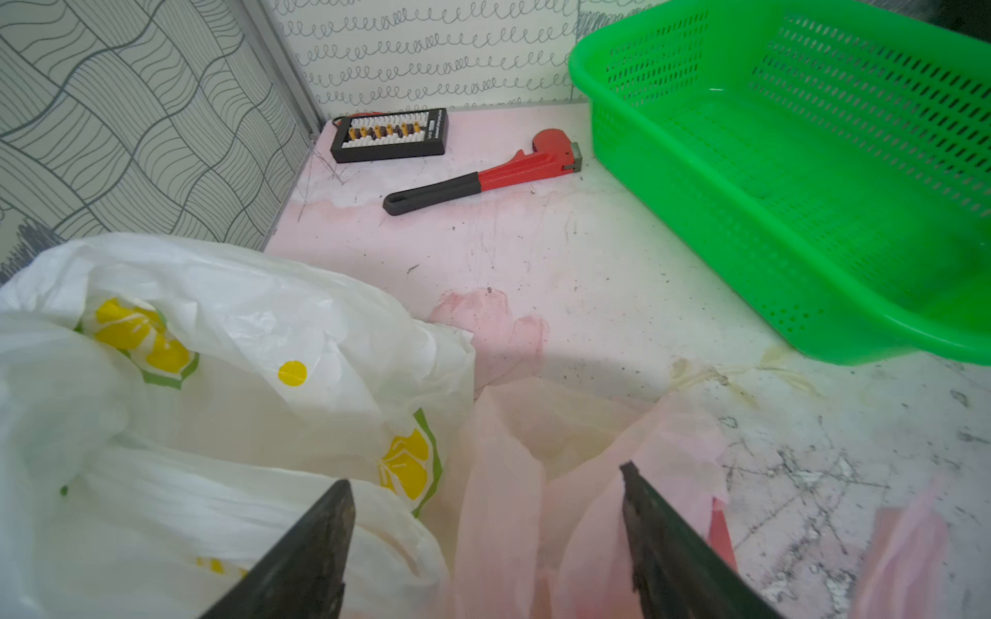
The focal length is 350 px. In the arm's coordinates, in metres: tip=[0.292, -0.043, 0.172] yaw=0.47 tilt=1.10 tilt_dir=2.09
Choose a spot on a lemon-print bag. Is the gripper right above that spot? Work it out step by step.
Lemon-print bag: pixel (242, 347)
Where the gripper would land: (514, 538)
Offset right in the image ≈ -0.107 m
Offset up in the image ≈ 0.058 m
Image right, in the arm's axes = (cos(yaw), sin(yaw)) = (cos(0.47), sin(0.47)) = (0.892, 0.453)
Image up, in the arm's axes = (-sin(yaw), cos(yaw)) = (-0.453, 0.892)
Move = offset right × image right + offset up × image up = -0.107 × (0.892, 0.453) + 0.058 × (-0.453, 0.892) = (-0.122, 0.003) m
Target = tip + move = (0.292, -0.043) + (-0.122, 0.003) = (0.170, -0.040) m
Distance to move = √((-0.122)² + 0.003²) = 0.122 m
Lined up (within 0.02 m)? 0.122 ≥ 0.02, so no
